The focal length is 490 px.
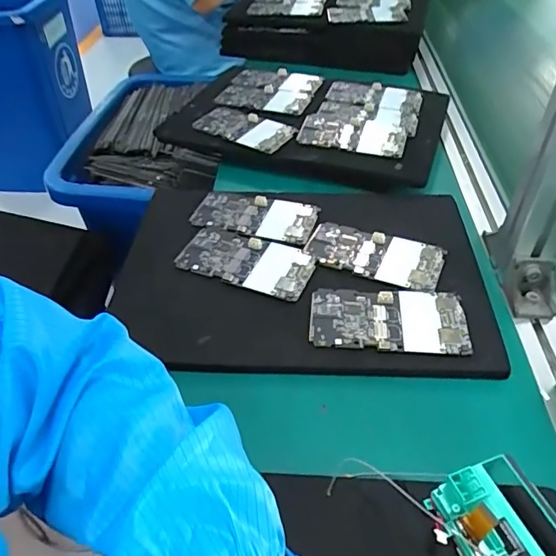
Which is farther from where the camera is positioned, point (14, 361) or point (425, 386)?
point (425, 386)

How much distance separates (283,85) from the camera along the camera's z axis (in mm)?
725

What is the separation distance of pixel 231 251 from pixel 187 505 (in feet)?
0.95

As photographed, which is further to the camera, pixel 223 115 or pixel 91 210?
pixel 91 210

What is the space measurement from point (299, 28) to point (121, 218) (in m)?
0.44

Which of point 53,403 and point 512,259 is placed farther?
point 512,259

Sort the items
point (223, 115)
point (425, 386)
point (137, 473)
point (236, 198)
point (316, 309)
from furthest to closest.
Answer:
point (223, 115), point (236, 198), point (316, 309), point (425, 386), point (137, 473)

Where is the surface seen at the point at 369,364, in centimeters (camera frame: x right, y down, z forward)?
(7.5, 7.1, 40.3)

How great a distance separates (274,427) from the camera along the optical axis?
0.39 metres

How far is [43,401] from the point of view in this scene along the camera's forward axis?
0.27m

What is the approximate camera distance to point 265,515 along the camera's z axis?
0.856 feet

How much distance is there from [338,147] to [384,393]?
331 millimetres

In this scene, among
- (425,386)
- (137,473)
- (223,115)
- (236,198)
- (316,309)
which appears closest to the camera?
(137,473)

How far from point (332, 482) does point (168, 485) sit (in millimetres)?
126

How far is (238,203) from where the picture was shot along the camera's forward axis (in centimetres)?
54.7

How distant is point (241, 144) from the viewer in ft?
2.06

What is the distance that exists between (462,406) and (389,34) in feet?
2.19

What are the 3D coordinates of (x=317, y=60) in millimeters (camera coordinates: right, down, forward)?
(68, -372, 841)

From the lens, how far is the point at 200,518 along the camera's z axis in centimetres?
23.7

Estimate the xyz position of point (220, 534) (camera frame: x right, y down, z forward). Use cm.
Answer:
(-2.7, 12.2, 23.4)

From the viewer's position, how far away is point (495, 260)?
485 millimetres

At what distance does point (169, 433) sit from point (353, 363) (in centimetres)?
18.1

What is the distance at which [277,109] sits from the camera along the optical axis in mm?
690
